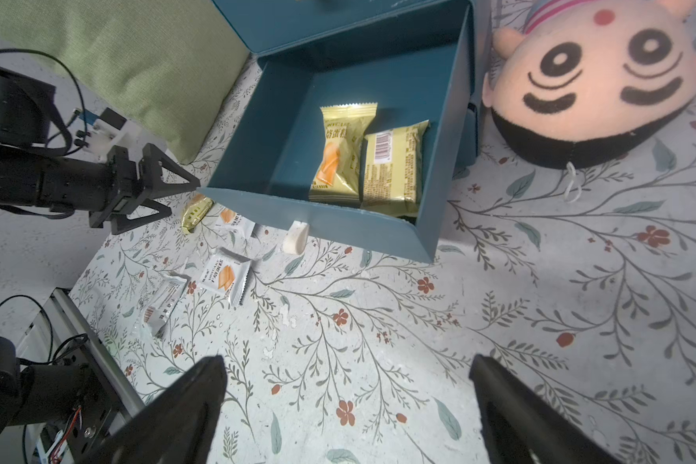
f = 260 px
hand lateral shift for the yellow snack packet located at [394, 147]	right: 35 millimeters
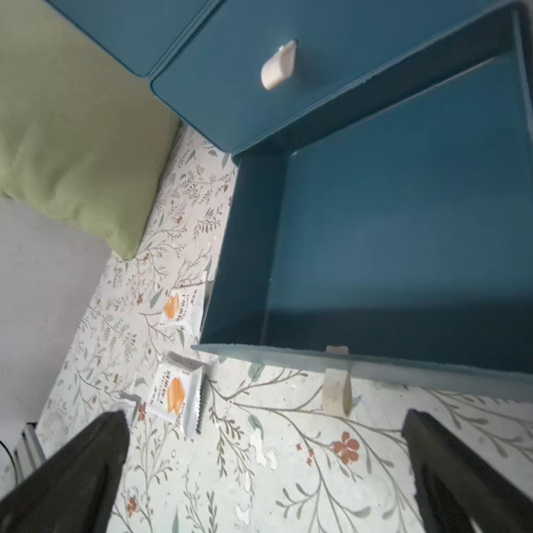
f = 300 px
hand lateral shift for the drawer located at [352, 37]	right: 43 millimeters
